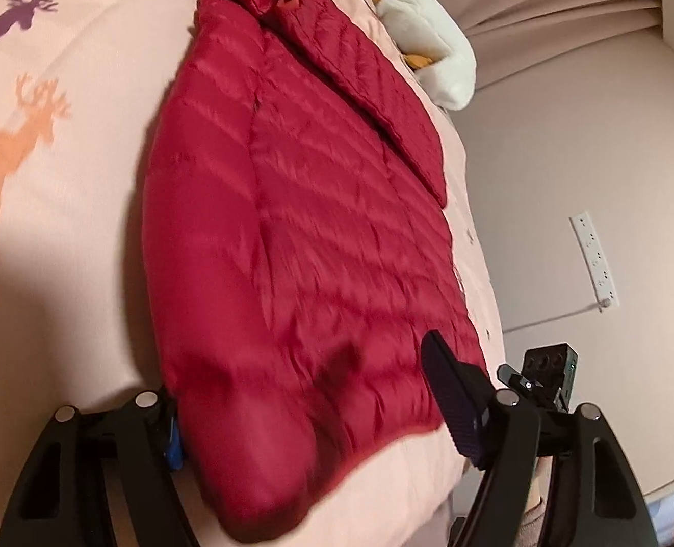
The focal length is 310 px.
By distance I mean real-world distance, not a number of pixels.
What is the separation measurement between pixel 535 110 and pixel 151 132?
5.318 ft

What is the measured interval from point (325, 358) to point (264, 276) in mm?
44

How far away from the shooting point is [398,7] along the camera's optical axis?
0.585 meters

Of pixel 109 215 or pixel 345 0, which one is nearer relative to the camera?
pixel 109 215

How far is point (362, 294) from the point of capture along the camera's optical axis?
17.1 centimetres

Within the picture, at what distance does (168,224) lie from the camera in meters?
0.087

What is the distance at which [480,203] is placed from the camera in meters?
1.223

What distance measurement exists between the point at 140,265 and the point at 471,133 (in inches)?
62.09

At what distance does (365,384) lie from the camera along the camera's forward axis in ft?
0.466

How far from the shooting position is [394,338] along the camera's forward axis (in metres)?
0.177

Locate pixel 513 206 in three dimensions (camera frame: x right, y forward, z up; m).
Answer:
(0.740, 1.124, 0.269)

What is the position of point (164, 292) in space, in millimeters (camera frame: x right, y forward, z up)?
(-51, 82, -6)

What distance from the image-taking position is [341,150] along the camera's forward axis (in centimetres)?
22.0

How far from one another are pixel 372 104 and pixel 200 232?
0.253 meters

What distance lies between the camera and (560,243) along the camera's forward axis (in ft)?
3.201

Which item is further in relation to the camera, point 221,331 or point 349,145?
point 349,145

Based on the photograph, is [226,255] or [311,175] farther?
[311,175]
